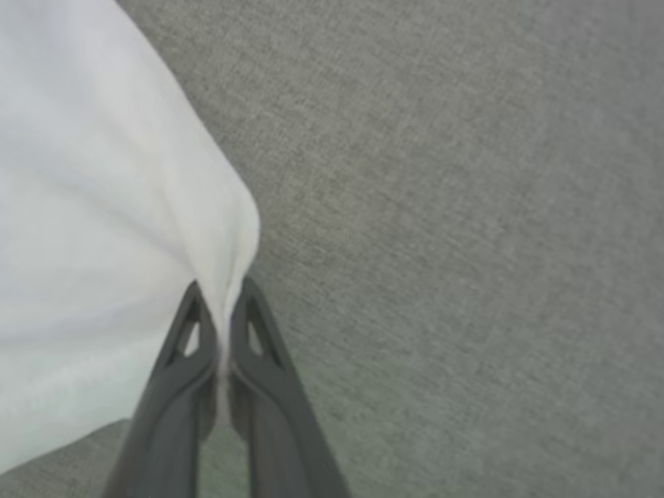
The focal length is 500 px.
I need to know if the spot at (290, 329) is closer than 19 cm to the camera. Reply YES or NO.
YES
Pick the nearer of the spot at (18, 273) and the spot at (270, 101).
The spot at (18, 273) is closer to the camera.
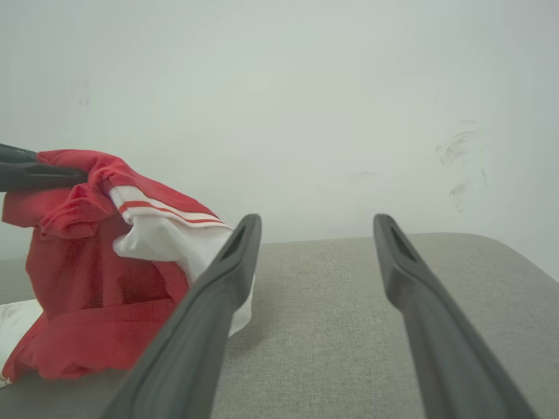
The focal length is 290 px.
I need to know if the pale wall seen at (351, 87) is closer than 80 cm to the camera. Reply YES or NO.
YES
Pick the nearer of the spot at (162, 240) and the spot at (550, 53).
The spot at (162, 240) is closer to the camera.
